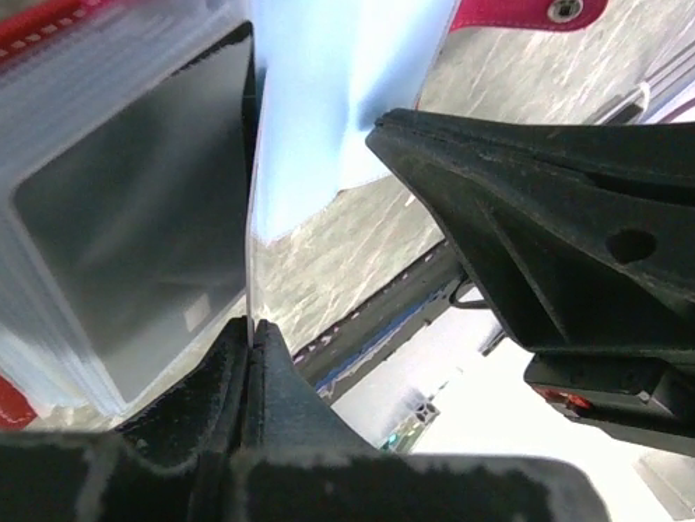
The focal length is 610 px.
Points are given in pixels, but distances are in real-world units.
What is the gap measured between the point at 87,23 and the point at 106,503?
88mm

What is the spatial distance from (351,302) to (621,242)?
0.635ft

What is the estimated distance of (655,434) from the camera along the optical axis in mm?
150

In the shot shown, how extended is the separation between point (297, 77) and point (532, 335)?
99 mm

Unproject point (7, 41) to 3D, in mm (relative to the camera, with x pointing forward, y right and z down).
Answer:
(88, -53, -34)

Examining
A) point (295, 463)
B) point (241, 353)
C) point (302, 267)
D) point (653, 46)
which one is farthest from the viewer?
point (653, 46)

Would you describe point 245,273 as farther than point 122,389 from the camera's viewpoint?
Yes

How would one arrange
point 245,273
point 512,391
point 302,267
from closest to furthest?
point 245,273 → point 302,267 → point 512,391

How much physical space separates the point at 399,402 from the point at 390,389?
0.118 metres

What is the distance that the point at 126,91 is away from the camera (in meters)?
0.092

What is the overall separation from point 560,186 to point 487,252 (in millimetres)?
41

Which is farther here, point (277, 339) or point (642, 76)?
point (642, 76)

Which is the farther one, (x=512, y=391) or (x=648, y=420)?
(x=512, y=391)

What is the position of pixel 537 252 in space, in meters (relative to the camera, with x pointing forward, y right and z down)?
(0.164, 0.049, -0.002)

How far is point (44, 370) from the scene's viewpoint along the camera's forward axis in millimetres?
128

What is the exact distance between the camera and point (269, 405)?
9.0 cm

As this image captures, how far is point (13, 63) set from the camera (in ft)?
0.296

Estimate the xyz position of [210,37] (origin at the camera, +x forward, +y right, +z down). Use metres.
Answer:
(0.101, -0.023, -0.038)

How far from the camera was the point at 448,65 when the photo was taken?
217 mm

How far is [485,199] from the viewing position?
0.164 metres

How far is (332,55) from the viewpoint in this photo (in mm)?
145

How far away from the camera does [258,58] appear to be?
0.127 m

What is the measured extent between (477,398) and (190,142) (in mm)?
936
